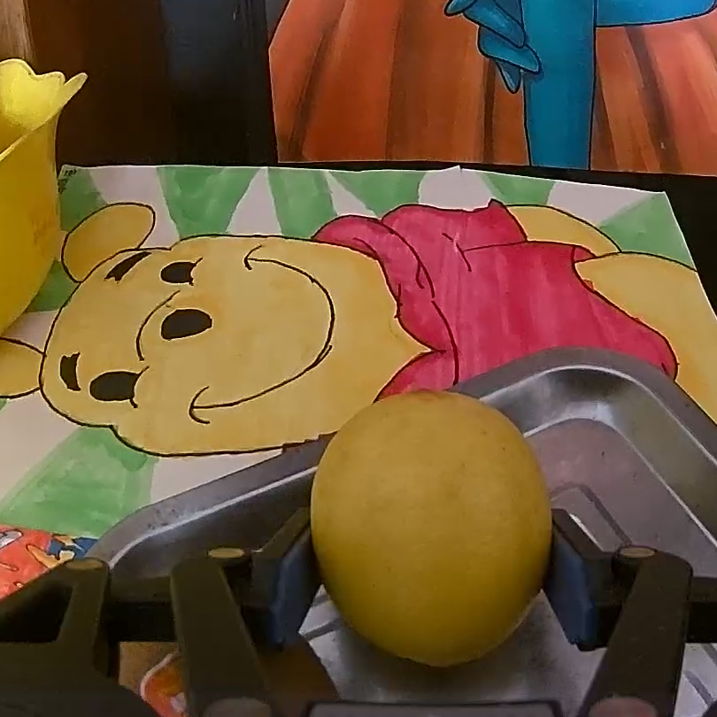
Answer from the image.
Suppose the image were accidentally flipped top-to-bottom. On which side of centre would the metal tray at (634, 459) then be, left or right?
right
Which vertical edge of the picture, right or left, is nearest to the metal tray at (634, 459)?
right
